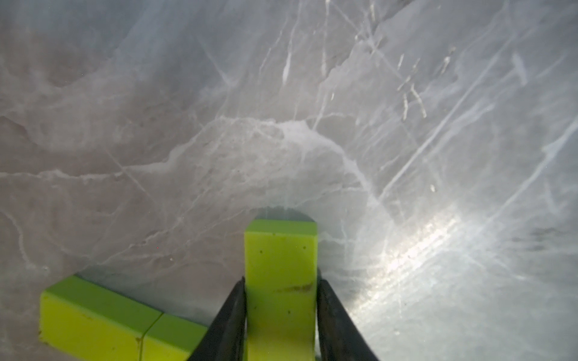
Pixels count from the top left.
Operator: The lime-green brick located at column 280, row 250 is the target. How far do I shift sideways and vertically to align?
Robot: Left by 0.1 centimetres, up by 2.6 centimetres
